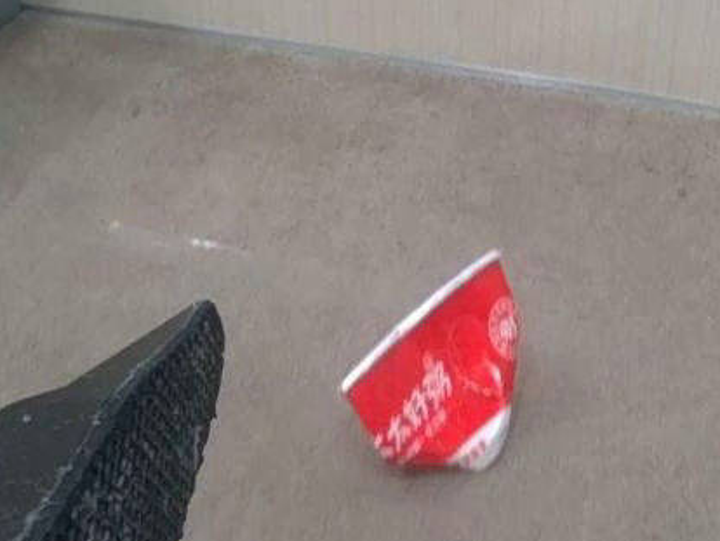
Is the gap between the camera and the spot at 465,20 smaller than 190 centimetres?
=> yep
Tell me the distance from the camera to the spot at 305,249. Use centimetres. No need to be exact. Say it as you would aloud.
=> eighty-five centimetres
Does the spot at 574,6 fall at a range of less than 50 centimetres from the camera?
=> nope
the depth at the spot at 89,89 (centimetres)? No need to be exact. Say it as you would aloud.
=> one hundred sixteen centimetres
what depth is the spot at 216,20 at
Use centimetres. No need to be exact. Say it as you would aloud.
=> one hundred thirty-one centimetres
